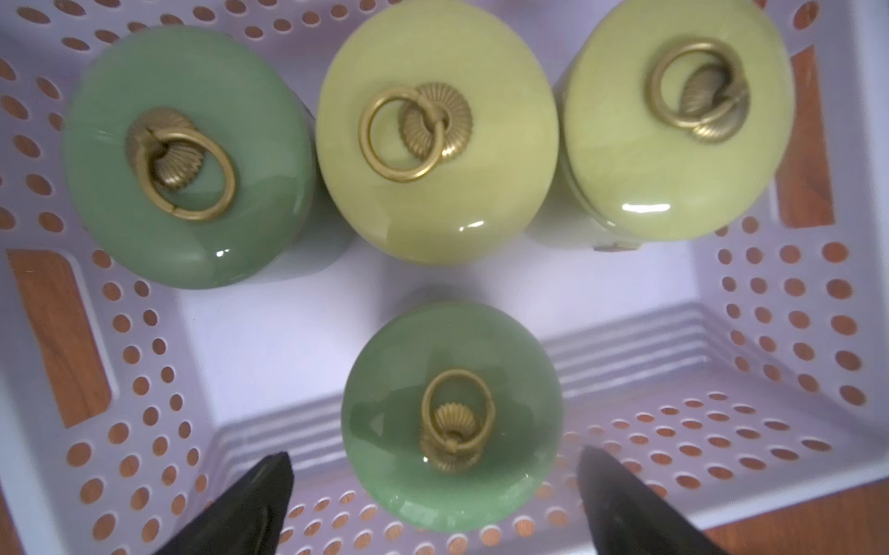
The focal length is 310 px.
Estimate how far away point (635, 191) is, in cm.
10.5
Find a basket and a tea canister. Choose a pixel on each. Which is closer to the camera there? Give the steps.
Basket: pixel (714, 342), depth ≈ 19.1 cm
Tea canister: pixel (436, 168), depth ≈ 9.8 cm
Comparison: 9.8 < 19.1
Answer: tea canister
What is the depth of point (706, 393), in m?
0.181
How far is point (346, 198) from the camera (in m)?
0.103
